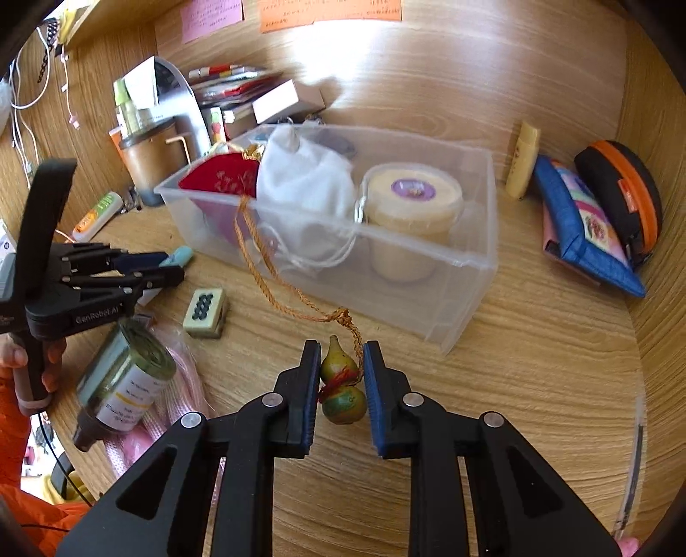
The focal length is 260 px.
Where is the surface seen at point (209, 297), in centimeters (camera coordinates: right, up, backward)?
(-9.2, -1.0, -17.1)

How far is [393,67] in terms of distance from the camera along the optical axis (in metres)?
0.253

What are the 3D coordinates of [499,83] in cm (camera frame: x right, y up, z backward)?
(20.0, 25.1, -21.2)

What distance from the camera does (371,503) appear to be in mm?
98

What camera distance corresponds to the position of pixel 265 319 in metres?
0.178

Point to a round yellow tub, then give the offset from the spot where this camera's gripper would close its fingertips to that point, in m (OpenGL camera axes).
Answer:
[414, 193], offset (0.046, 0.093, -0.024)

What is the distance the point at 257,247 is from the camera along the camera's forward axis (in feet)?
0.570

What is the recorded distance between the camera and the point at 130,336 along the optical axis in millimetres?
92

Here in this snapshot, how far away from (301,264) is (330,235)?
0.136 feet

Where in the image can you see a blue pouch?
(579, 223)

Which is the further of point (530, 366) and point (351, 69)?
point (351, 69)

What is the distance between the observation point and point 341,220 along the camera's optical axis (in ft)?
0.402

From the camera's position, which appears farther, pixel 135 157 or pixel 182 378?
pixel 135 157

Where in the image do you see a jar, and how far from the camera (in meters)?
[124, 377], 0.086 meters

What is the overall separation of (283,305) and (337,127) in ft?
0.604

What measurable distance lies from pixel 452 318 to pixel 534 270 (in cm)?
14.0

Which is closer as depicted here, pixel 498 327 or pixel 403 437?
pixel 403 437

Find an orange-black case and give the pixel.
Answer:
(622,193)

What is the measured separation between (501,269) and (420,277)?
12.8cm

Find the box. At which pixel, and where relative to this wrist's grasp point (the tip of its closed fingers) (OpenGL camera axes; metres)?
(472, 257), offset (0.054, 0.048, 0.029)

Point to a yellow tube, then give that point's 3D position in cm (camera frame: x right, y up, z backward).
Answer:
(523, 159), at (22.1, 15.0, -23.3)

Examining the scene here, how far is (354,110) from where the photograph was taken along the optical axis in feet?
1.041

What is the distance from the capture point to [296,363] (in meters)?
0.156
